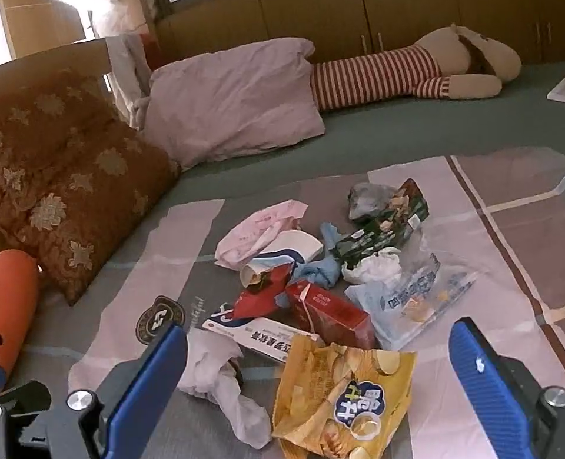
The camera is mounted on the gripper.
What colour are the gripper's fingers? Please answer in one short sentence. The gripper's fingers are blue.
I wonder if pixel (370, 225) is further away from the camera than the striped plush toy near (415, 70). No
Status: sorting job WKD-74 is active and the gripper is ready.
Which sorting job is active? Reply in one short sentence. The active sorting job is WKD-74.
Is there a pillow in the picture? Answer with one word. Yes
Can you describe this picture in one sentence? A pile of crumpled wrappers, bags and packaging lies on a patterned cloth between two blue gripper fingers, with pillows and a stuffed toy behind it.
